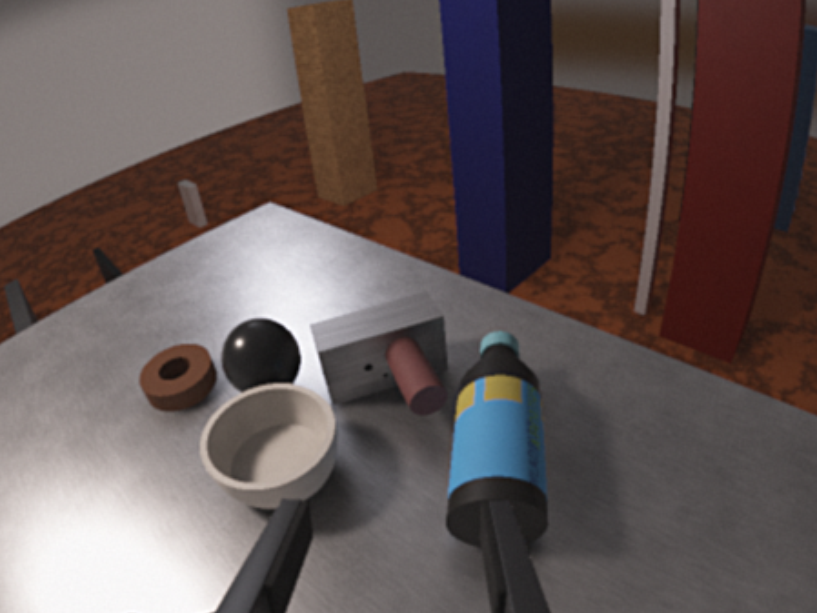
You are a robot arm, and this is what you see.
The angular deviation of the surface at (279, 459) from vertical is 90 deg.
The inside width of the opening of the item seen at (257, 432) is 9 centimetres.
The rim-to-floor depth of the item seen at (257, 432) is 3 centimetres.
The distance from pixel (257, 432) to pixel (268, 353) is 6 centimetres.
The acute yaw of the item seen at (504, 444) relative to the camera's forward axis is 12 deg.
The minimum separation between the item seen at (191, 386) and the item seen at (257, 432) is 7 centimetres.
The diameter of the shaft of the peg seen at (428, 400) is 3 centimetres.
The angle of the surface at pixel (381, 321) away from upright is 90 deg.
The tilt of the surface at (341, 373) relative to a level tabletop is 90 deg.
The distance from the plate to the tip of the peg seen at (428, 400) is 6 centimetres.
